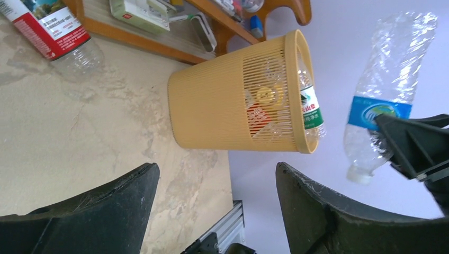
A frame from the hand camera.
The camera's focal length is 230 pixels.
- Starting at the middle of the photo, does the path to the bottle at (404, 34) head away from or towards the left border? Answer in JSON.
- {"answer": "away from"}
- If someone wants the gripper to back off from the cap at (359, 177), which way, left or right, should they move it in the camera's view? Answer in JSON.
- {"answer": "left"}
